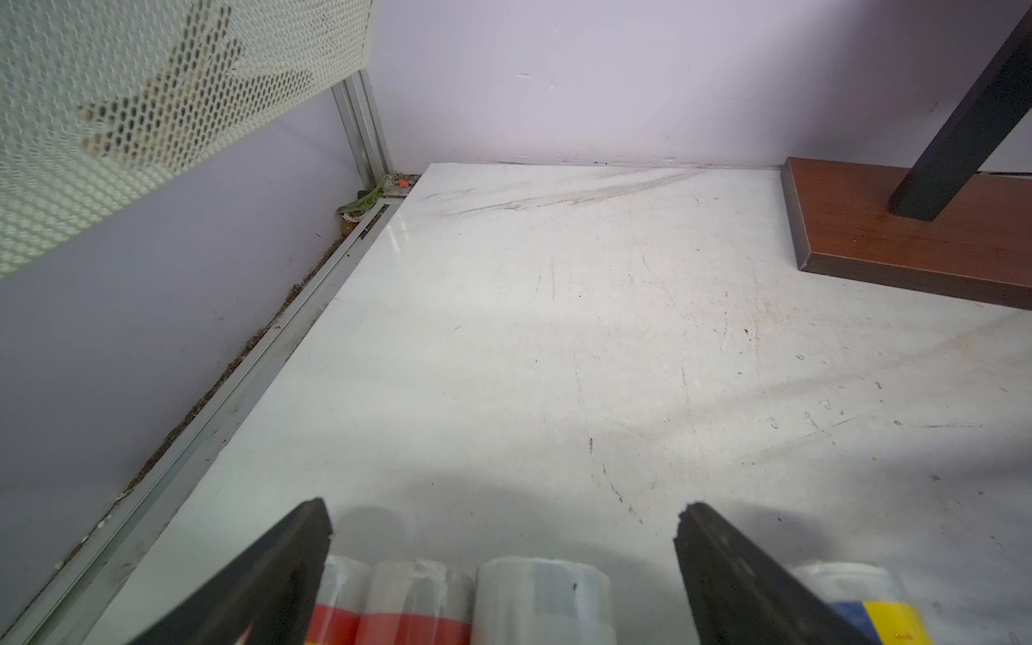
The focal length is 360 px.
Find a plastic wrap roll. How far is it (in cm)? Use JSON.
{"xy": [542, 601], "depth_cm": 11.3}
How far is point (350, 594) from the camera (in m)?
0.134
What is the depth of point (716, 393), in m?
0.208
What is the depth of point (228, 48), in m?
0.144
